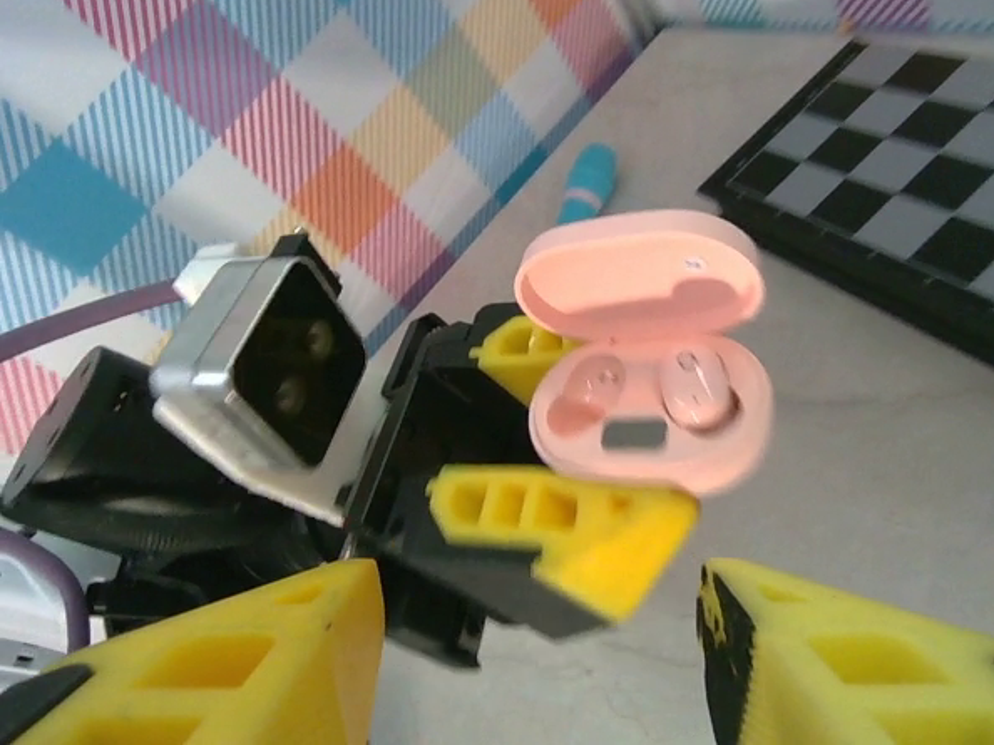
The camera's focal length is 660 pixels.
Does the claw lie to the left of the earbud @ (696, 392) here? Yep.
Would a straight approach by the gripper come within 2 cm of the pink case @ (645, 285)? Nope.
